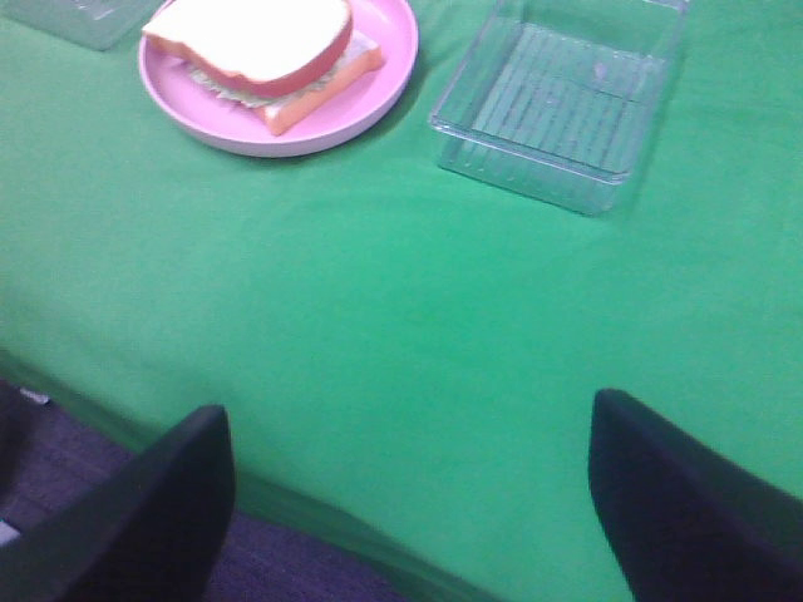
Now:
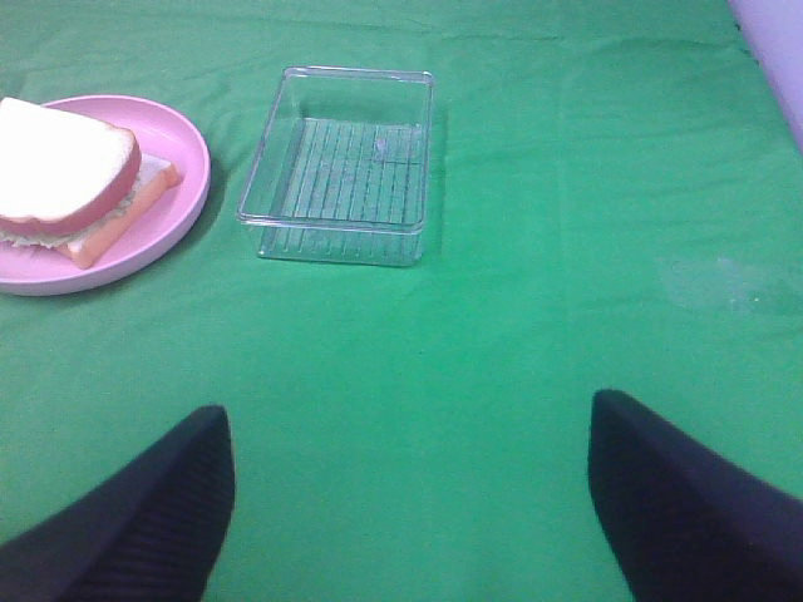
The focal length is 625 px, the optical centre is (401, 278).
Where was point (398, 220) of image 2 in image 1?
[596, 161]
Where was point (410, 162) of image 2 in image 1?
[629, 98]
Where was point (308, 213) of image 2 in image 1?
[499, 131]
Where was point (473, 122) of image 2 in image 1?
[716, 66]
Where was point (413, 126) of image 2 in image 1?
[644, 56]
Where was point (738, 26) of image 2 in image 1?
out of view
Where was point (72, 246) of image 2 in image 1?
[269, 110]
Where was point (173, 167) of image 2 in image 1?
[379, 50]
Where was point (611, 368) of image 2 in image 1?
[798, 393]
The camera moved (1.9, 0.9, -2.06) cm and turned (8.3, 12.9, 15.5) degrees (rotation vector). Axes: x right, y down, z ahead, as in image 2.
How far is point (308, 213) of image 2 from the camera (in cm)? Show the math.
In image 1: (499, 131)
Lens distortion: small
Without the rotation = (499, 131) rotated by (-8.3, -12.9, -15.5) degrees = (329, 222)
Disparity in x = 329 - 308 = 21 px
Pixels from centre = 329 - 401 = -72 px
Depth = (focal length × move right - pixels from centre × move ahead) / disparity = (625 × 1.9 - (-72) × (-2.06)) / 21 = (1187.5 - 148.32) / 21 = 1039.18 / 21 = 49.5 cm
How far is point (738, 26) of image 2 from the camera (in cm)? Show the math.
In image 1: out of view, so can't triangulate
Estimated depth ≈ 70.2 cm
